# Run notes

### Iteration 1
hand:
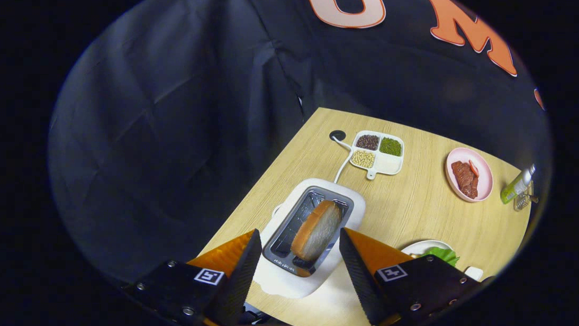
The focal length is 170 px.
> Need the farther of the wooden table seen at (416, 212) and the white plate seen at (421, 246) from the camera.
the wooden table

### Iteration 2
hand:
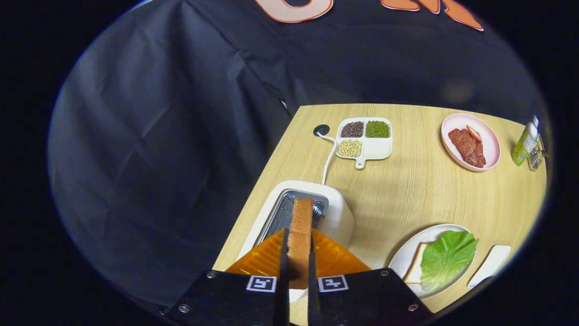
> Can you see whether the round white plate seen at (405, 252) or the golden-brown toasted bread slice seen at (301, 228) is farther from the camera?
the round white plate

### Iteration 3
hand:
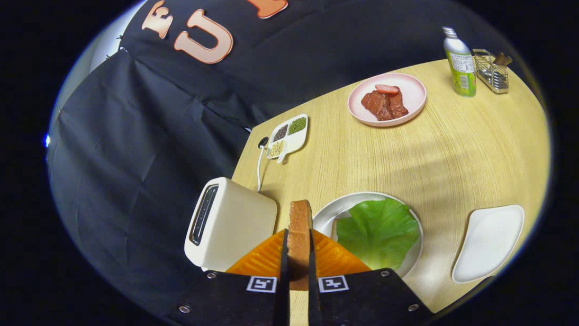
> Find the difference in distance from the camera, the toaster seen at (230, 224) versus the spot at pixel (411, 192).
5.9 centimeters
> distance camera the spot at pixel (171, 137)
84.0 centimeters
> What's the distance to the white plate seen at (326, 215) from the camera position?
29.1 centimeters

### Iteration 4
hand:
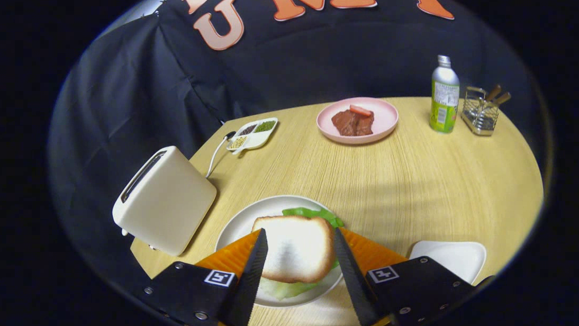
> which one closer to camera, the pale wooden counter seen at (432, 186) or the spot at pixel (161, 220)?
the pale wooden counter seen at (432, 186)
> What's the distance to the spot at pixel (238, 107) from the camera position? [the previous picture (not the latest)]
93.0 centimeters
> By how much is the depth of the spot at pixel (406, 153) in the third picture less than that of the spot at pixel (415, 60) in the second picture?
7.2 centimeters
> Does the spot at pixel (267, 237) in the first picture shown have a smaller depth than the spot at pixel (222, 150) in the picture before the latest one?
yes
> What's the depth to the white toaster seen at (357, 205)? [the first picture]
23.3 centimeters
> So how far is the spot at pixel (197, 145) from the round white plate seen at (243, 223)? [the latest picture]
90.6 centimeters
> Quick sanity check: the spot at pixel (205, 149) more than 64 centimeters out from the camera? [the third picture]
yes
